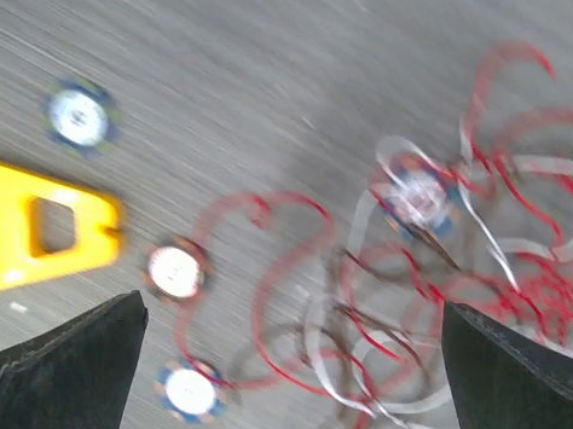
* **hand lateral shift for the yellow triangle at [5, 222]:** 16.1 centimeters to the left
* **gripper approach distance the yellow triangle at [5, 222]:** 11.2 centimeters
